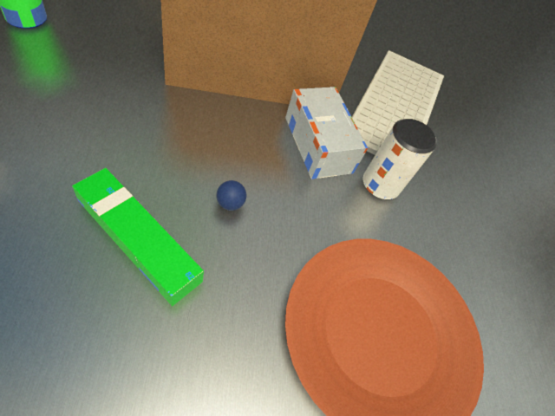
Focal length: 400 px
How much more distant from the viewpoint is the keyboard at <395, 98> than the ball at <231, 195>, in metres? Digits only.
0.223

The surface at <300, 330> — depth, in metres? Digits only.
0.481

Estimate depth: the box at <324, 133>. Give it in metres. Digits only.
0.602

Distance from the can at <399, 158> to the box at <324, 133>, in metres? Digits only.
0.118

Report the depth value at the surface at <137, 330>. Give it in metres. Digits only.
0.458

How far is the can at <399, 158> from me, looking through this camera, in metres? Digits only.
0.558

